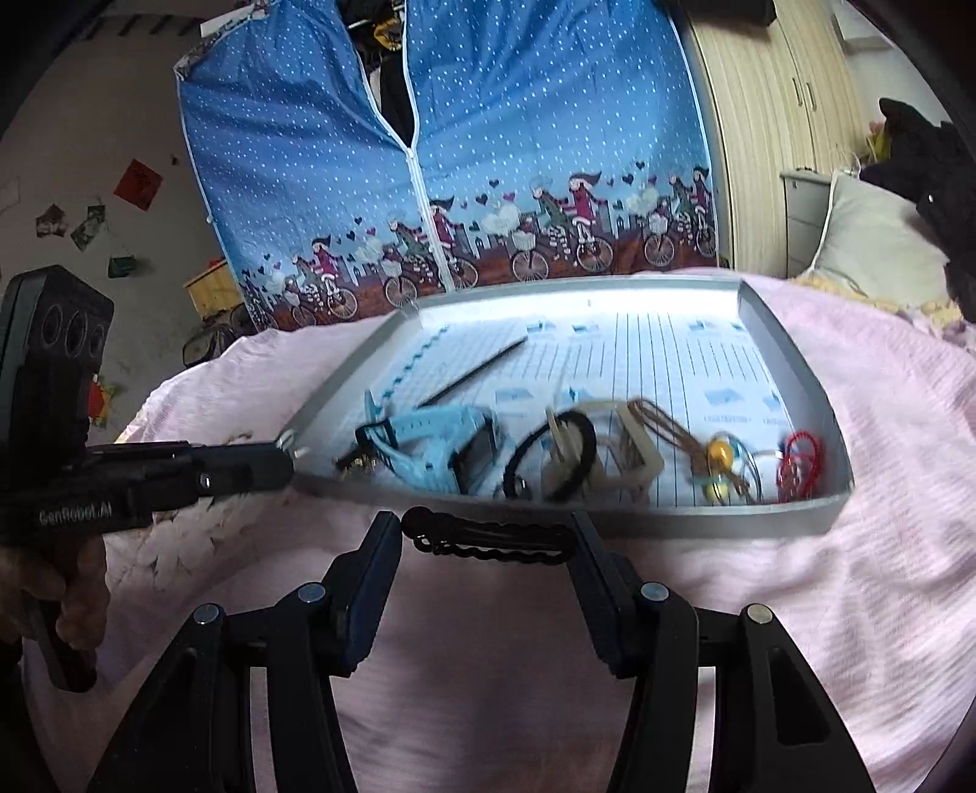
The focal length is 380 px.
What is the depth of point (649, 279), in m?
0.30
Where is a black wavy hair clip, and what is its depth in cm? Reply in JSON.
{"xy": [488, 541], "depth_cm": 10.8}
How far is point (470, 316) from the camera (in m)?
0.38
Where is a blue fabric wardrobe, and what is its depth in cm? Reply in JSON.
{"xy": [446, 153], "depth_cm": 74.3}
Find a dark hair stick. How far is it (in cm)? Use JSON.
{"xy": [476, 371], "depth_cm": 28.6}
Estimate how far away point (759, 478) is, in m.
0.15
